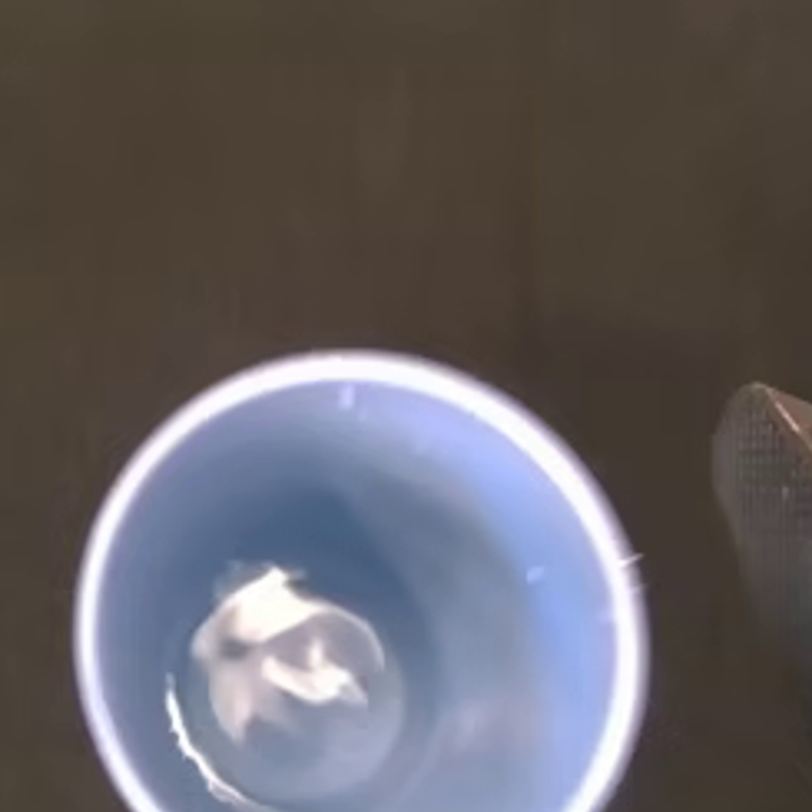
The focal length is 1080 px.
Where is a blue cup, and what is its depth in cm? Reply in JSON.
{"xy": [362, 608], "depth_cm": 24.3}
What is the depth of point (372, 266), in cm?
28.4
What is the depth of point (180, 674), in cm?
23.9
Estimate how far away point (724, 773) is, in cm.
24.8
